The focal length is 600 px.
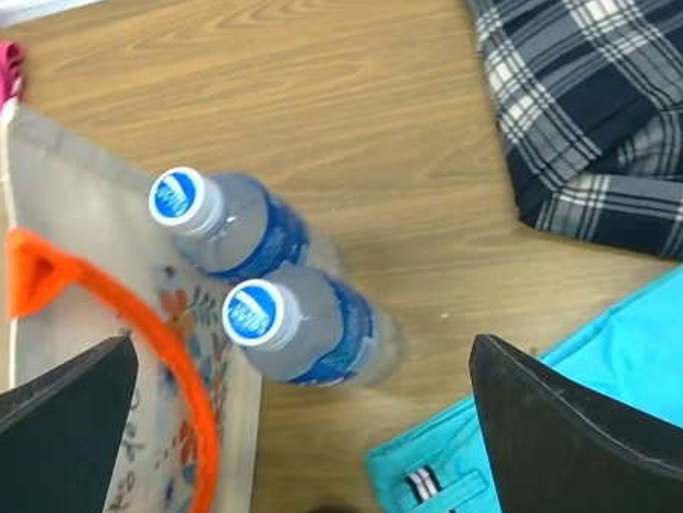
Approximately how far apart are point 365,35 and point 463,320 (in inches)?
10.18

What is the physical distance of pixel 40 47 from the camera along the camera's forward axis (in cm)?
63.0

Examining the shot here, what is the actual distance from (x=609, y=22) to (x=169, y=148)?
14.77 inches

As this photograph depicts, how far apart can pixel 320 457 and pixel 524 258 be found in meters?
0.213

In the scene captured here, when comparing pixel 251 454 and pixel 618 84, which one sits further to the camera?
pixel 251 454

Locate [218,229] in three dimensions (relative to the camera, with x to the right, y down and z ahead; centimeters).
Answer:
(-6.3, -1.4, 30.5)

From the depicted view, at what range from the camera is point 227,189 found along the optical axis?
12.26 inches

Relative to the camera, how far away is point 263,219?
0.324 m

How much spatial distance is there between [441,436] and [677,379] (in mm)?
152

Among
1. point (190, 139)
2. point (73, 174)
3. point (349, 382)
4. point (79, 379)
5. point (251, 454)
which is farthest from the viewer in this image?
point (190, 139)

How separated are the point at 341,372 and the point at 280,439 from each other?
163mm

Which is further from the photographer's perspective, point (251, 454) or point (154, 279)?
point (251, 454)

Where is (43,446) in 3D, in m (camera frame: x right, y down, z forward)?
(-0.051, 0.032, 0.099)

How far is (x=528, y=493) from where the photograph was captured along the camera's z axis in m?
0.108

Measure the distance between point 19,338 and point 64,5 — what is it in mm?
527

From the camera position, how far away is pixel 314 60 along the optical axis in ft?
1.733

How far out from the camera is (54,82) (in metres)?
0.613

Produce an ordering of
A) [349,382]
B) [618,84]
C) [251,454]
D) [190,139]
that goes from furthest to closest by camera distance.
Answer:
[190,139] > [251,454] > [618,84] > [349,382]

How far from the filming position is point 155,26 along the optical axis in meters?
0.590

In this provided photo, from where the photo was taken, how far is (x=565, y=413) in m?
0.093

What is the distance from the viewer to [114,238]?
32.1 cm

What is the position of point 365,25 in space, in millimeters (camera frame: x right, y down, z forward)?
(21, -200, 521)

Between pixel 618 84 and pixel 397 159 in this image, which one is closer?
pixel 618 84
